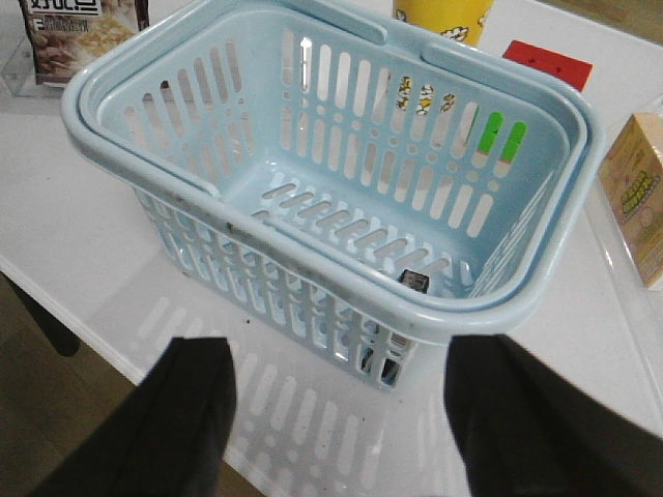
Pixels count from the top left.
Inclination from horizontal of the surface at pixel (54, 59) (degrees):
75
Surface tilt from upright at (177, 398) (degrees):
55
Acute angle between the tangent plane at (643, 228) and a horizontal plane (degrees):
89
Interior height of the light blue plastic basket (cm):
17.9
